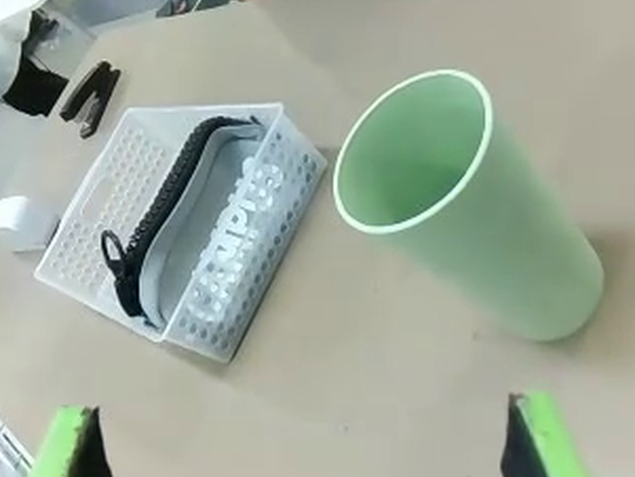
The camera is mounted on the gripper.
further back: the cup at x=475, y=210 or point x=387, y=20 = Point x=387, y=20.
